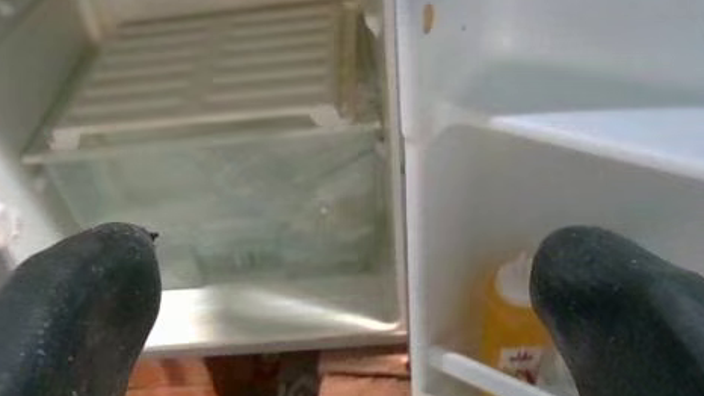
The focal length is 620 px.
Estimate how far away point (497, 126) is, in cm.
32.4
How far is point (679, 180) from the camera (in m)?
0.283
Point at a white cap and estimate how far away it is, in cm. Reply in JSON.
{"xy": [512, 278], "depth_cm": 44.2}
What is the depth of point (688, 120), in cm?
29.2
